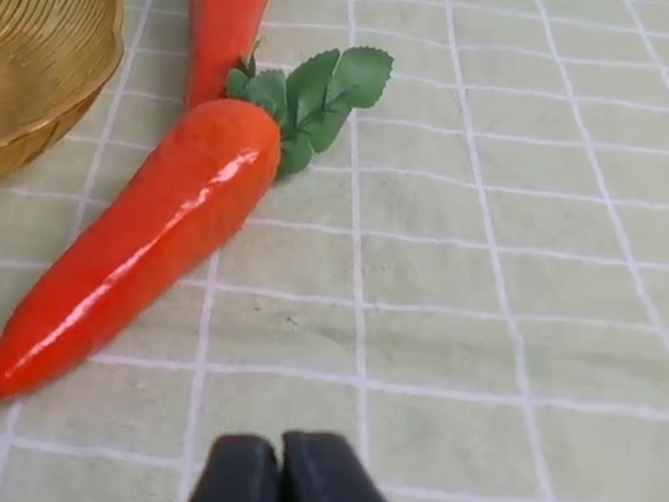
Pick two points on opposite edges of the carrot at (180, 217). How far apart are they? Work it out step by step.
Actual span ≈ 3.6 cm
Edges: (136, 171), (212, 251)
Span in the image = √((212 − 136)² + (251 − 171)²) = 110 px
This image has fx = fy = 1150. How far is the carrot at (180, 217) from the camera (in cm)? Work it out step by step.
Distance from the camera = focal length × actual span / span in the image = 1150 × 3.6 / 110 = 37.6 cm
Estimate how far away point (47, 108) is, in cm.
42.4
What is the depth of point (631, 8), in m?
0.599
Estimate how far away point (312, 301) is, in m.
0.375
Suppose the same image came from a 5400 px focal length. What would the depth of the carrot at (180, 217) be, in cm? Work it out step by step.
Distance from the camera = focal length × actual span / span in the image = 5400 × 3.6 / 110 = 176.7 cm
